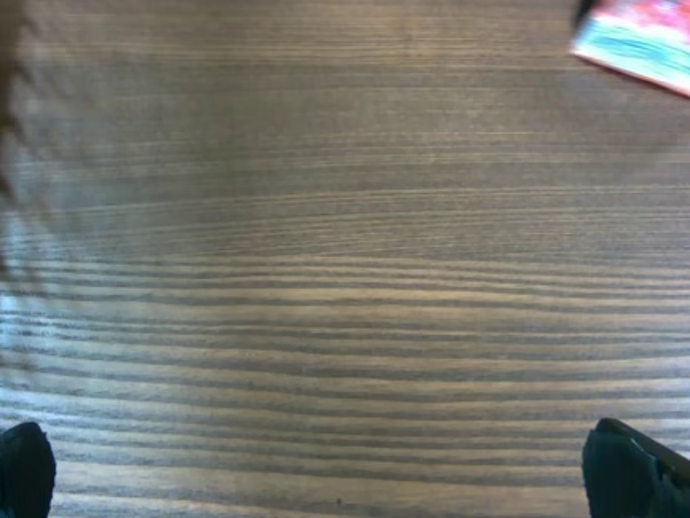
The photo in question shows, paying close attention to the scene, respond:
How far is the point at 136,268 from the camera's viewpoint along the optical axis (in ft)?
0.74

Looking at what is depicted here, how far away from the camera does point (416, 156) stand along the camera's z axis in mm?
264

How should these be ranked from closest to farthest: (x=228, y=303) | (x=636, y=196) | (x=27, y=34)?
(x=228, y=303)
(x=636, y=196)
(x=27, y=34)

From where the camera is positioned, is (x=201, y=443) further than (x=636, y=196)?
No

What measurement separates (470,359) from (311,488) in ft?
0.27

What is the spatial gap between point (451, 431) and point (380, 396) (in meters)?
0.03

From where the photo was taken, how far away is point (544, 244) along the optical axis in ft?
0.81

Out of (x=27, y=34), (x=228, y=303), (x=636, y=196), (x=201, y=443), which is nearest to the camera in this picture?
(x=201, y=443)

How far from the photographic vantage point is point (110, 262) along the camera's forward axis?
225 millimetres

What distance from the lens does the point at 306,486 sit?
0.19 metres

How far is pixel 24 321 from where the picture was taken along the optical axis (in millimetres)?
210

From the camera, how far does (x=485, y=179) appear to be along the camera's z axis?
26.0 cm

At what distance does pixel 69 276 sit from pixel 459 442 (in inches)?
7.02

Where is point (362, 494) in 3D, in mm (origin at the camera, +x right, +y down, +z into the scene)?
(6, 88, 192)

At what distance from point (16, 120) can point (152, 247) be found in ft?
0.35

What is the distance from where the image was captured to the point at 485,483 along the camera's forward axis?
197 mm

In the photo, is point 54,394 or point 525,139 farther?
point 525,139

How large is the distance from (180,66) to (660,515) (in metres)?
0.28

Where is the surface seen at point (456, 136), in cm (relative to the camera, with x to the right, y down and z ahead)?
(5.7, -6.4, 27.1)

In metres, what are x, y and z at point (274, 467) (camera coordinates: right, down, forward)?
(-0.027, 0.079, 0.194)

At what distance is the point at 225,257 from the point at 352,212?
63 mm

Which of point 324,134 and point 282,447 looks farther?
point 324,134

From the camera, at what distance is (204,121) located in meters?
0.26
